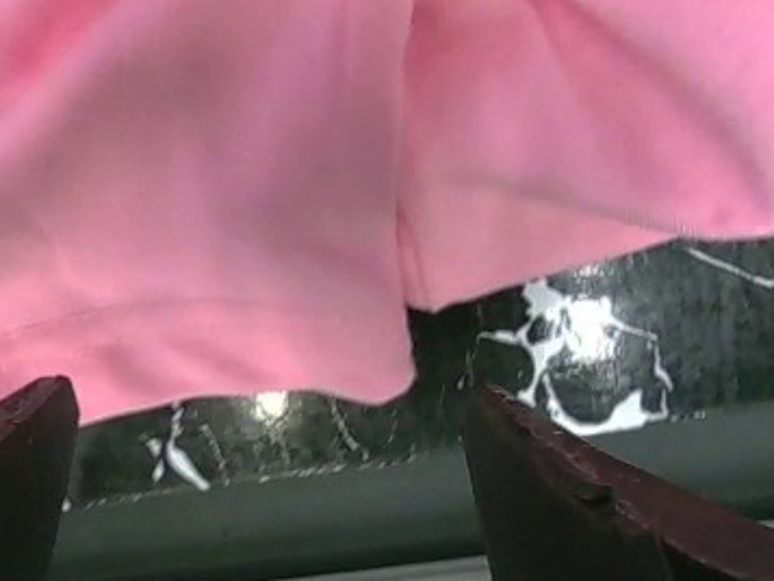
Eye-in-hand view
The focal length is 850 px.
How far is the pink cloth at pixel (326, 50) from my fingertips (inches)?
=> ~2.5 in
